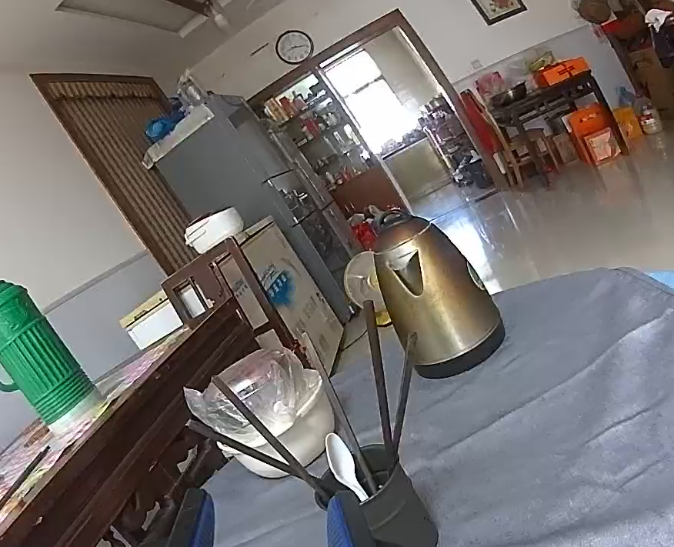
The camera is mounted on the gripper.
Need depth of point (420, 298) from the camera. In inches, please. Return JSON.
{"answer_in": 24.3}
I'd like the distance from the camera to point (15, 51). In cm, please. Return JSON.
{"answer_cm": 214.4}
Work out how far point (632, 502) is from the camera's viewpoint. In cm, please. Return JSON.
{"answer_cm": 29.0}
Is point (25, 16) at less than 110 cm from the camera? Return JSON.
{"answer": false}
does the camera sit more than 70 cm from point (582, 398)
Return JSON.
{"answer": false}
